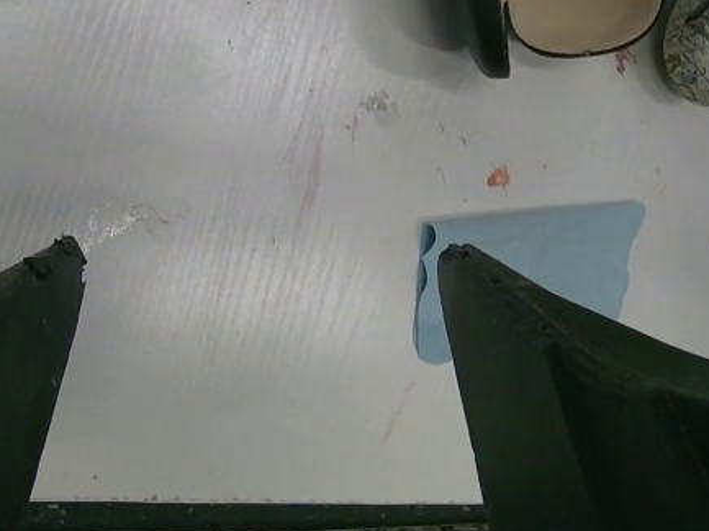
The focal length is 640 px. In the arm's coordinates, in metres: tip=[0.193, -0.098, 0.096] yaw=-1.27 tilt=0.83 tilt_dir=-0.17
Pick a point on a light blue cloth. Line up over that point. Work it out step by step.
Light blue cloth: pixel (572, 248)
Spot straight below the gripper: (166, 199)
Offset right in the picture ≈ 0.202 m
Offset up in the picture ≈ -0.043 m
Picture right, in the arm's axes = (cos(yaw), sin(yaw)) = (cos(-1.27), sin(-1.27)) = (0.296, -0.955)
Picture up, in the arm's axes = (-sin(yaw), cos(yaw)) = (0.955, 0.296)
Move = offset right · picture right + offset up · picture up = 0.202 · (0.296, -0.955) + (-0.043) · (0.955, 0.296) = (0.019, -0.206) m
New position = tip + move = (0.193, -0.098) + (0.019, -0.206) = (0.212, -0.304) m
Length of the move = √(0.019² + (-0.206)²) = 0.207 m
Lined up before moving (within 0.02 m)? 0.207 ≥ 0.02, so no
